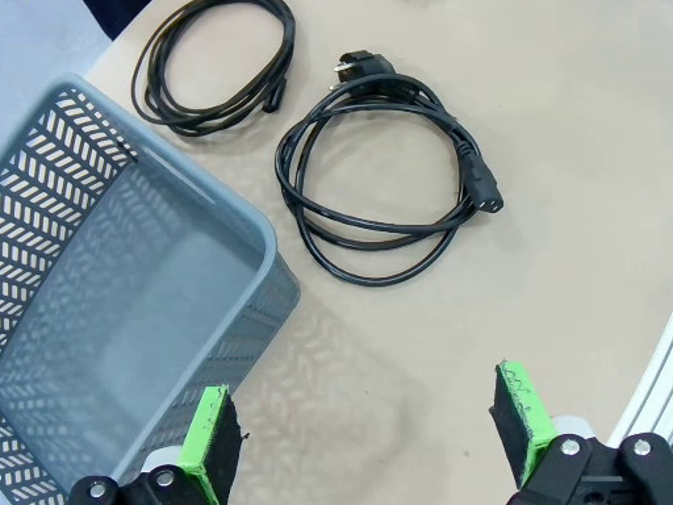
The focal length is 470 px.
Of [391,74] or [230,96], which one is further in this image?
[230,96]

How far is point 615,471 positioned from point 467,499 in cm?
26.4

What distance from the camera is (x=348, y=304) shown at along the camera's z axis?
349mm

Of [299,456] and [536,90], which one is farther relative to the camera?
[536,90]

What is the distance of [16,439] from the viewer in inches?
13.46

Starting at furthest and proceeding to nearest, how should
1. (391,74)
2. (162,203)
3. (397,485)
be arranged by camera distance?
(162,203)
(391,74)
(397,485)

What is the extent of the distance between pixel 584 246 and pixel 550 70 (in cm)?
16.6

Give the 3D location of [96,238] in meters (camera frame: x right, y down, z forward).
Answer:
(-0.212, -0.012, 0.384)

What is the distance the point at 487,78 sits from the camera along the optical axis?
38.1 centimetres

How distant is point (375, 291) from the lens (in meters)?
0.349

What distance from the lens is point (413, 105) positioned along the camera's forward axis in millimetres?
376

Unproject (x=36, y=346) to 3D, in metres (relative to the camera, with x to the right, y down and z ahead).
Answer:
(-0.275, 0.084, 0.368)

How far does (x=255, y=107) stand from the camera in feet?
1.272

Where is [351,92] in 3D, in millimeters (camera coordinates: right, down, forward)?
(11, -130, 372)

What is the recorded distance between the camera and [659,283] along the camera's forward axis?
32.4 centimetres

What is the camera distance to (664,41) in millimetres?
375

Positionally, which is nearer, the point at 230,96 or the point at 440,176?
the point at 440,176

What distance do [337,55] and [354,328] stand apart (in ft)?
0.782

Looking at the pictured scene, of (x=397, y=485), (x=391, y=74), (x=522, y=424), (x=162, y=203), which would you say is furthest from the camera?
(x=162, y=203)

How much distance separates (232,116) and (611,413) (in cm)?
39.4

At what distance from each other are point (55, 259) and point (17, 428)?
0.163m

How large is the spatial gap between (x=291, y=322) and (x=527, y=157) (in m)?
0.231

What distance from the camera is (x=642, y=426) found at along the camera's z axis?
1.396 feet
